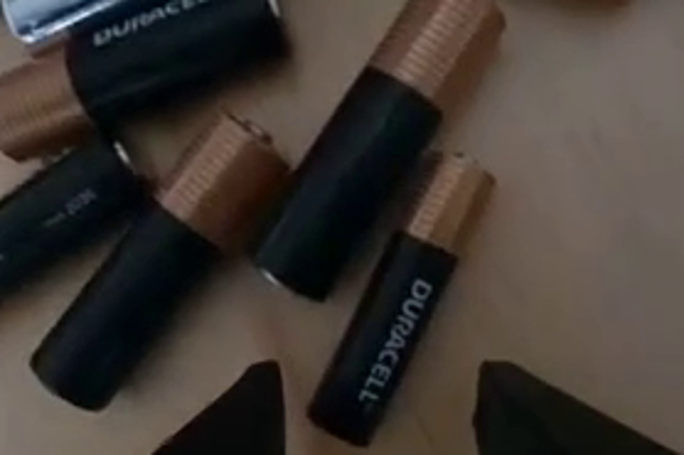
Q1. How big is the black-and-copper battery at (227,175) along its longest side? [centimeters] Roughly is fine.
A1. 5 centimeters

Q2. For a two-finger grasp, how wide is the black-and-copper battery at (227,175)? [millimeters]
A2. 13 millimeters

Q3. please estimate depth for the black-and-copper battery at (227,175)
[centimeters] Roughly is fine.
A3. 12 centimeters

